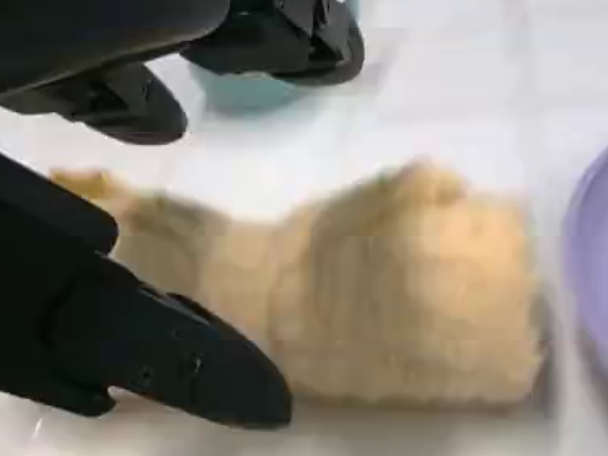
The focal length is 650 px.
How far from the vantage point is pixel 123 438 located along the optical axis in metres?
0.22

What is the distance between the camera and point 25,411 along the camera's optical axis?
24.2cm

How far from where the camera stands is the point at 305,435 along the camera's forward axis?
211mm

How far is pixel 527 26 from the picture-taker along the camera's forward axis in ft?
1.28

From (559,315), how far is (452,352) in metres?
0.06

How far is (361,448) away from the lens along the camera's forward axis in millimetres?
203

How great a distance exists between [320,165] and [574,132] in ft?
0.39

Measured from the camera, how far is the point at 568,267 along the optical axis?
0.21 metres

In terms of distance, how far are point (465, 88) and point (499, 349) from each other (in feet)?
0.67

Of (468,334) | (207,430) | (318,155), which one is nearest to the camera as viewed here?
(468,334)

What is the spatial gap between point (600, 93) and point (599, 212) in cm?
11.2

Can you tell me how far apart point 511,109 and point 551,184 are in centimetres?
6.5

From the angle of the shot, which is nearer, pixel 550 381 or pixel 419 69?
pixel 550 381

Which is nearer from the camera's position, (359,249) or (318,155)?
(359,249)

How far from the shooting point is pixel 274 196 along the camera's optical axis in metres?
0.31

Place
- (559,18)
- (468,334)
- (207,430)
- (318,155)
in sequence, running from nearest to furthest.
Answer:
(468,334) → (207,430) → (318,155) → (559,18)

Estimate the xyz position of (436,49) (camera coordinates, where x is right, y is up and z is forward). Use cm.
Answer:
(8.0, 10.9, 39.4)

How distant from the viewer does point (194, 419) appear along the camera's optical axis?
224 millimetres

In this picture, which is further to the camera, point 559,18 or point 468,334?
point 559,18

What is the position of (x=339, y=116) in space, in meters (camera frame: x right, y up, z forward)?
(0.019, 0.063, 0.360)

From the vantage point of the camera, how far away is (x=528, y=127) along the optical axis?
1.022 feet

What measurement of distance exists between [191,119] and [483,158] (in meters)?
0.18

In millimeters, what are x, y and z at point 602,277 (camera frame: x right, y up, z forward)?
(98, -16, 224)
